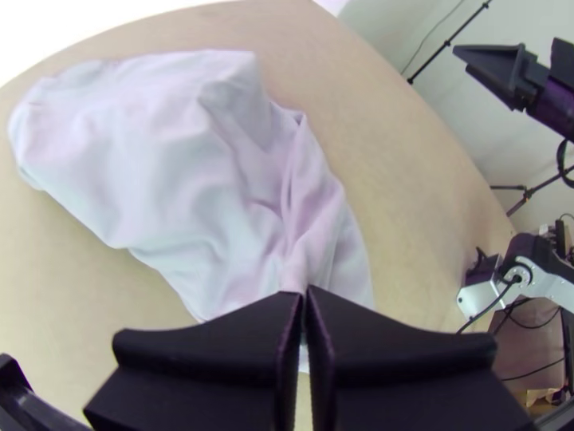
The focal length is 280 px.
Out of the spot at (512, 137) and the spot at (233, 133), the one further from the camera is the spot at (512, 137).
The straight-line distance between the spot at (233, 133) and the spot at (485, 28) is 172.0 centimeters.
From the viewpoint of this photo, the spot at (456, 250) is 36.6 centimeters away.
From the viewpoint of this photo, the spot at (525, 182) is 132.2 centimeters away.
